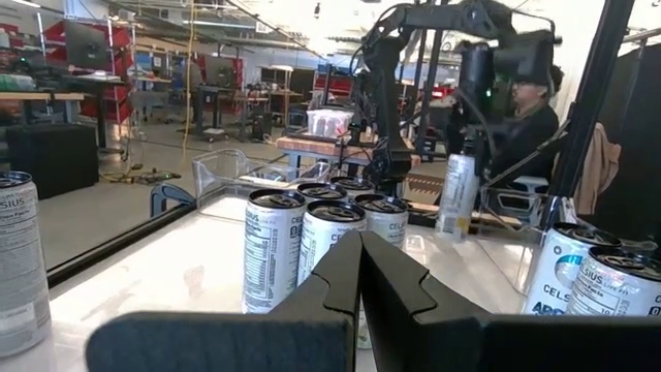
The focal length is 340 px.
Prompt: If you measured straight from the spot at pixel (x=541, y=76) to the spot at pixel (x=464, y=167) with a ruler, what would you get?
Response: About 0.179 m.

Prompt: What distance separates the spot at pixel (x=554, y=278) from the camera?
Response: 0.318 m.

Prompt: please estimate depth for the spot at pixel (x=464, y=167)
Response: I'd estimate 0.583 m.

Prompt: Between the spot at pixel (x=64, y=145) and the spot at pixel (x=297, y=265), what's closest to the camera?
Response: The spot at pixel (x=297, y=265) is in front.

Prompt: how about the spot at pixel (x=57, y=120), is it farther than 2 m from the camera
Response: yes

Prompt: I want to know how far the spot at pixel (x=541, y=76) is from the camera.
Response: Roughly 0.470 m.

